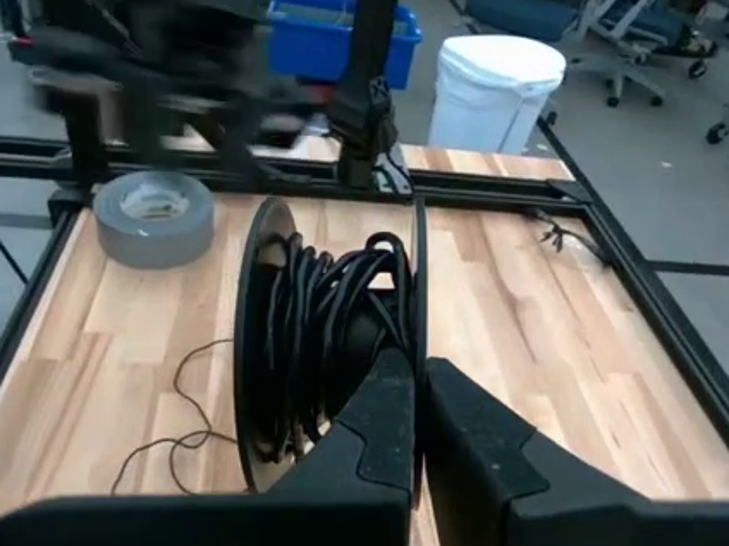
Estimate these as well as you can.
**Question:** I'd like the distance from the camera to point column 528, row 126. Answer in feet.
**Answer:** 6.7

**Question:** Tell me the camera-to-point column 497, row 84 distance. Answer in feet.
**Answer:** 5.9

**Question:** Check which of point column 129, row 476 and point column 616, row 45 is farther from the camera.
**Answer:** point column 616, row 45

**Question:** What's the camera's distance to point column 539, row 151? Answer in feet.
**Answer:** 9.2

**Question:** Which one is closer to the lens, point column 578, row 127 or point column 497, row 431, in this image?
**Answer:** point column 497, row 431

